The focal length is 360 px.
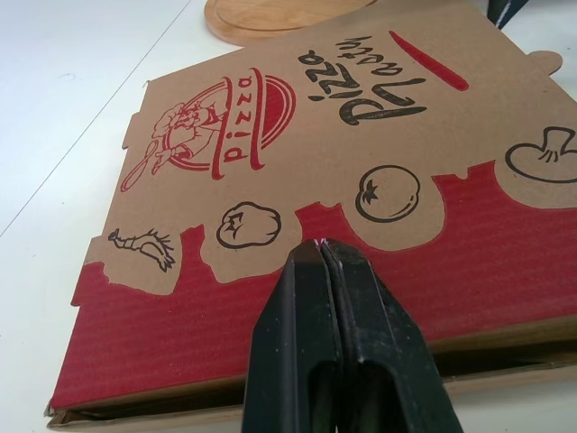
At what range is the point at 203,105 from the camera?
0.181 m

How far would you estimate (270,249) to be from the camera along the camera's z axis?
11.5 centimetres

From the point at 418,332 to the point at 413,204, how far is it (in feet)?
0.183

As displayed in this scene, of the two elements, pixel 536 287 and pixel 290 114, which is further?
pixel 290 114

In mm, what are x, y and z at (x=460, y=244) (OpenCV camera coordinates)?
(48, 8, 100)

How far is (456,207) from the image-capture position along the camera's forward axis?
4.20 inches

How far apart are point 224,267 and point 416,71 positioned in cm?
11.3

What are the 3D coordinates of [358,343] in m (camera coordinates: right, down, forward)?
(0.011, 0.021, 0.058)

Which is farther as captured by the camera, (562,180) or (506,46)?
(506,46)

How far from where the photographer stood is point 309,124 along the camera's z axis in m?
0.148

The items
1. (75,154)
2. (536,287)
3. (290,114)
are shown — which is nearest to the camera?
(536,287)

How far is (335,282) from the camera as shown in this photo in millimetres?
72

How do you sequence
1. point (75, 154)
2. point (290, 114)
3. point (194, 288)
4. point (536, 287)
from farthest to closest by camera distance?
point (75, 154), point (290, 114), point (194, 288), point (536, 287)

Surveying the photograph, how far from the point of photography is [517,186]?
0.105 m

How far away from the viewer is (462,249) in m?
0.099

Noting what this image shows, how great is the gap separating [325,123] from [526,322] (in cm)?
9.8

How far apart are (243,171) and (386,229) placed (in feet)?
0.203

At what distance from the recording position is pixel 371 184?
11.9 cm

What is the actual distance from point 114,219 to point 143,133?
57 mm

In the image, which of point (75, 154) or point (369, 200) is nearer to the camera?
point (369, 200)

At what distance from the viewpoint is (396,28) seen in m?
0.172

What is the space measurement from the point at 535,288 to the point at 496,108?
68mm

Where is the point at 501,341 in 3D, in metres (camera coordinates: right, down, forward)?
(0.053, 0.031, 0.087)
